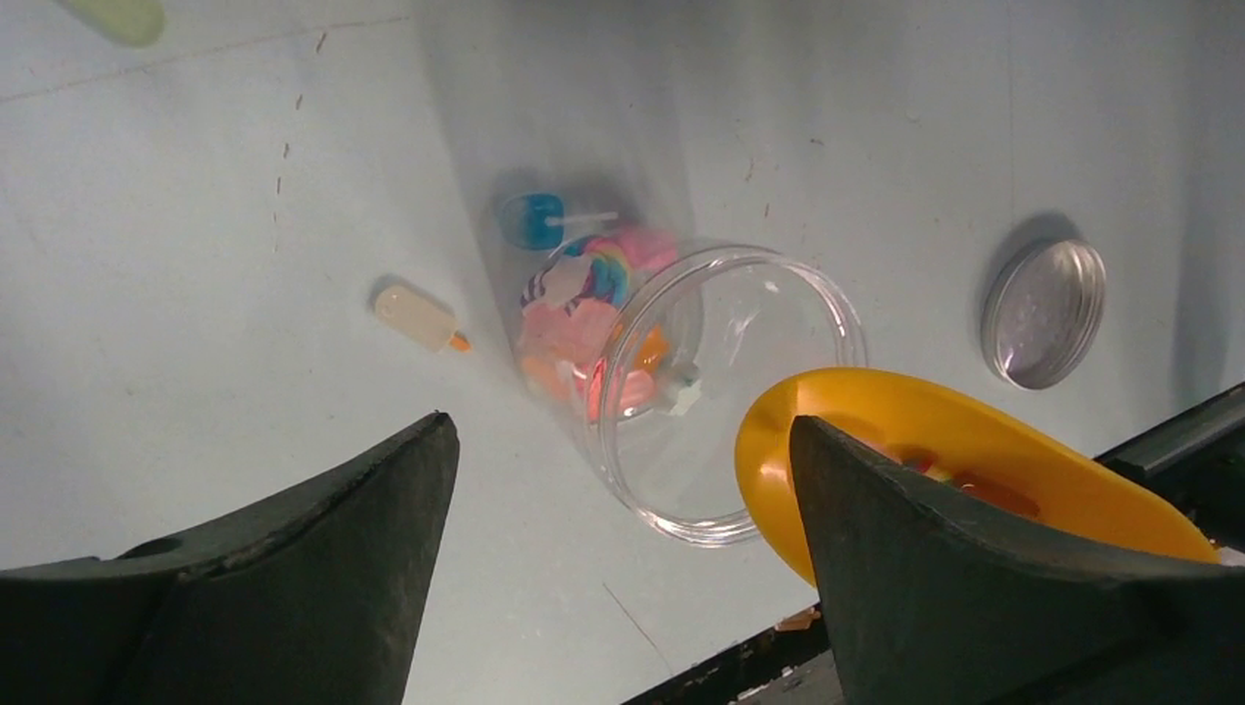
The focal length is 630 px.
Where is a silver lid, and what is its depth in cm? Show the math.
Location: (1044, 301)
Edges: (1011, 382), (1074, 241)
Size in the image = √((1074 - 1011)² + (382 - 241)²) = 154 px
True size ≈ 8.4 cm
Depth = focal length × true size / size in the image = 630 × 8.4 / 154 = 34.4 cm
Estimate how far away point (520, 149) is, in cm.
22.4
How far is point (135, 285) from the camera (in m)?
0.19
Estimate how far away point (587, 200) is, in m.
0.24
